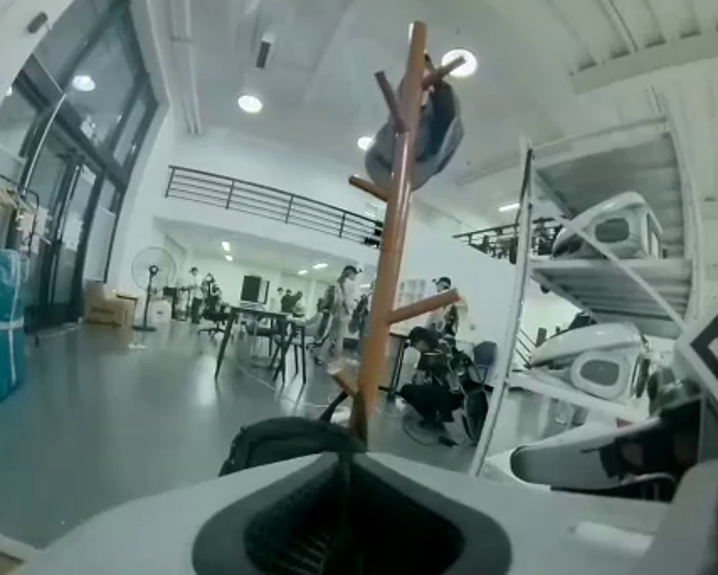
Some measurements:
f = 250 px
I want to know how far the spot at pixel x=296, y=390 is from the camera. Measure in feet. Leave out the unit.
7.7
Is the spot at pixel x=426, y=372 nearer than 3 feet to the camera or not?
No.
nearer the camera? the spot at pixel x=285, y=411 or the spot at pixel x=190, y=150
spot at pixel x=285, y=411
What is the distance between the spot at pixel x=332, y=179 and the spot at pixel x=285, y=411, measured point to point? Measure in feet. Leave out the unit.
20.2
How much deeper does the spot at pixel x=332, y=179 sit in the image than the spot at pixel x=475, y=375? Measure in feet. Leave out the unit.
15.4
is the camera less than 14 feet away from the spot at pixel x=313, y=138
No.
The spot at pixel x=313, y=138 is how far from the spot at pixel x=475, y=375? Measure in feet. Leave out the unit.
20.5
